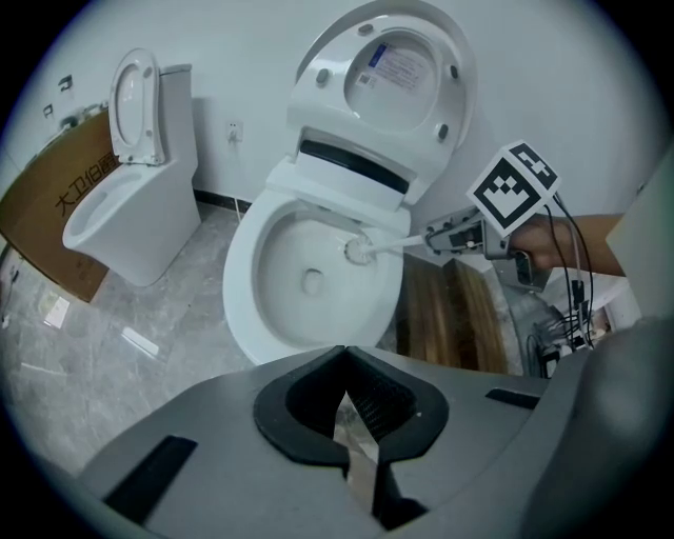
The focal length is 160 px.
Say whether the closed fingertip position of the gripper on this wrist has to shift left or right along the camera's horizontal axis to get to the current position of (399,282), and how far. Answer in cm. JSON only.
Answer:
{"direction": "right", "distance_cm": 12.8}

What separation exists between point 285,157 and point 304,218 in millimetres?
188

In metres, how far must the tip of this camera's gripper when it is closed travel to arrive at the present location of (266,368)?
0.06

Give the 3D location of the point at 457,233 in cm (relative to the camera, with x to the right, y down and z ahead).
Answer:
(16.2, -5.0, 19.1)

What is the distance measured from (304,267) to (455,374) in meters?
0.52

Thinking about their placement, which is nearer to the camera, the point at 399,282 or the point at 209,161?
the point at 399,282

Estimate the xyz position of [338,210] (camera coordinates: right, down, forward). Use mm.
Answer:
(-6, -156, 405)

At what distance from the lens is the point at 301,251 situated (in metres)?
0.51

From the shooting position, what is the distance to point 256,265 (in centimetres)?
27.7

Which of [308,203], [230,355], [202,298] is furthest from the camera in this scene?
[202,298]

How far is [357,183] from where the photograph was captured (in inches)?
14.72

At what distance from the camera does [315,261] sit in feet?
1.81

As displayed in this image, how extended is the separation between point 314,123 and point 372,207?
0.25m

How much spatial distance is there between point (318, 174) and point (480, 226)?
1.188 feet

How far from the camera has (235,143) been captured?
487 mm

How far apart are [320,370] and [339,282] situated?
445 millimetres

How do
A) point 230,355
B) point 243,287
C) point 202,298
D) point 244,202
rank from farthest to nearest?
point 244,202, point 202,298, point 230,355, point 243,287

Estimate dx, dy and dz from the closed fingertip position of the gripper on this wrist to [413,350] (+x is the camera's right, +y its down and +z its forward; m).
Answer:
(0.295, 0.287, 0.486)

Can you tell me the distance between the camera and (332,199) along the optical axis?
15.20 inches

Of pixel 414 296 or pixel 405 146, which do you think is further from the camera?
pixel 414 296

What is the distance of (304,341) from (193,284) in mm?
619

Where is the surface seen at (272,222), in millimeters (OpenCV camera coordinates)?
(-160, -109, 349)

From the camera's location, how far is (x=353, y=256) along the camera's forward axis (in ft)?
1.68

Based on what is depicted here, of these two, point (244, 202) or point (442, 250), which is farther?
point (244, 202)

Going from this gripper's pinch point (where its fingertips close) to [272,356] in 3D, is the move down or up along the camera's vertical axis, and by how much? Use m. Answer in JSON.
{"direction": "down", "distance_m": 0.071}

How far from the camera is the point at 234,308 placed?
21.5 cm

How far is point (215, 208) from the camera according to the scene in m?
0.75
